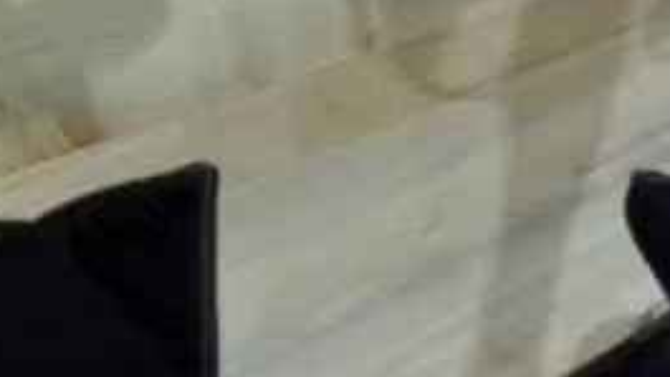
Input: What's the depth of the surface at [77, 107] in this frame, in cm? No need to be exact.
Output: About 40 cm.
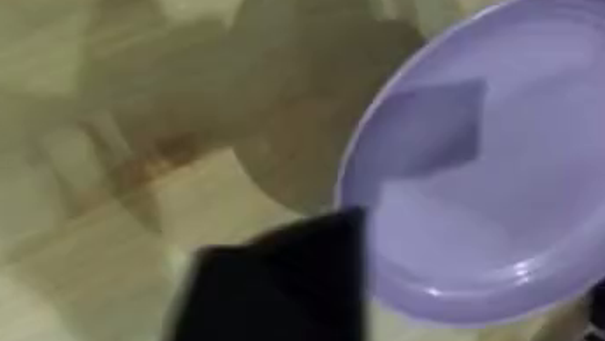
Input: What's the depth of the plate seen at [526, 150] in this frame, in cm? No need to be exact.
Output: About 29 cm.
